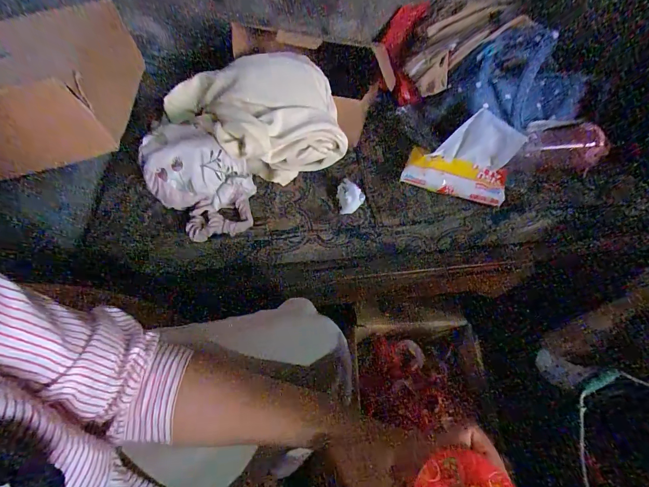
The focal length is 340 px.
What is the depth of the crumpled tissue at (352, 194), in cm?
57.7
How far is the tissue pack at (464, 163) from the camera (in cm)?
57.3
